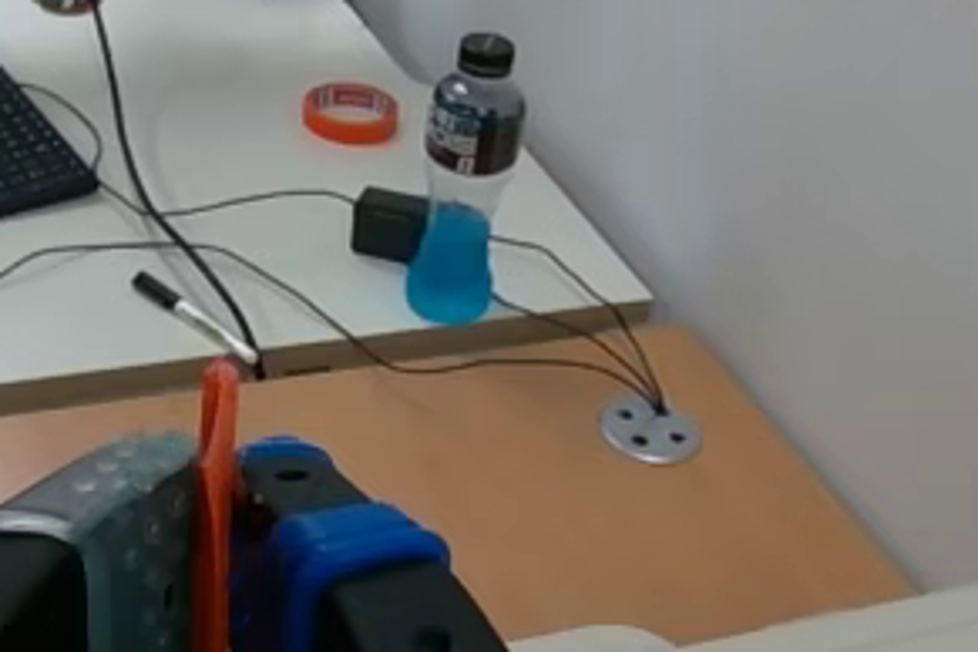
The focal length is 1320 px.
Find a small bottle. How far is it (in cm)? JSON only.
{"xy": [478, 109], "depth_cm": 91.6}
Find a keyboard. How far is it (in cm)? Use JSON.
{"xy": [8, 163], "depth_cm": 113.0}
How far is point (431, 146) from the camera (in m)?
0.956
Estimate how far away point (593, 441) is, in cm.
95.3
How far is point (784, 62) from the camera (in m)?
0.906
